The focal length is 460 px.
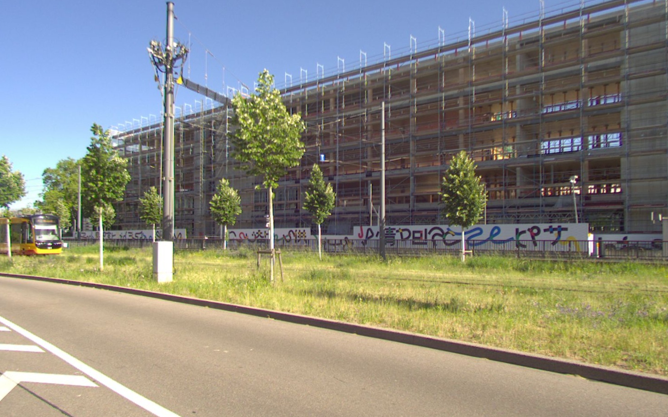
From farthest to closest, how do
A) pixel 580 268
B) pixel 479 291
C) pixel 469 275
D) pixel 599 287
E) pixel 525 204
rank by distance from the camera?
pixel 525 204 → pixel 580 268 → pixel 469 275 → pixel 599 287 → pixel 479 291

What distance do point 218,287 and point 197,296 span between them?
4.02 ft

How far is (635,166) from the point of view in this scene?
38.3m

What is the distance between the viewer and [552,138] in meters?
40.9

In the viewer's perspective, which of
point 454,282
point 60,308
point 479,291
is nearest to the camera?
point 60,308

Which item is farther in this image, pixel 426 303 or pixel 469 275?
pixel 469 275

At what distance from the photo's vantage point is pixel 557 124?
43.4 metres

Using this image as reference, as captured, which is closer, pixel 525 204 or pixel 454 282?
pixel 454 282

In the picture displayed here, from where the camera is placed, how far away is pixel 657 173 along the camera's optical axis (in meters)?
37.5

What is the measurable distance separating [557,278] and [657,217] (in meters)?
25.4

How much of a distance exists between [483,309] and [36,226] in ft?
125

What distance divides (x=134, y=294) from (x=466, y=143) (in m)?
39.4

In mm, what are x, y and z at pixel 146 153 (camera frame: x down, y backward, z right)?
(-9211, -77823, -32075)

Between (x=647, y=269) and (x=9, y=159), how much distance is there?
105 feet

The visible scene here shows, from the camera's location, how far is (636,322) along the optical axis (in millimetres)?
7153

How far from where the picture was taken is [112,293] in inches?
473

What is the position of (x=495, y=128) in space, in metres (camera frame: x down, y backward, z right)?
(-7.41, -45.10, 15.34)

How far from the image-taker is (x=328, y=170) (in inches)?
2216

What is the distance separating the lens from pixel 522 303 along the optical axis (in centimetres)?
1056

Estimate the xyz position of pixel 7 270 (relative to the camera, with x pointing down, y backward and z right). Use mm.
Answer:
(2737, -20142, -14865)

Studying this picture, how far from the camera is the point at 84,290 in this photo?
1286 cm

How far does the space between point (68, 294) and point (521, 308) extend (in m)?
11.3

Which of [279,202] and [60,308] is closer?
[60,308]
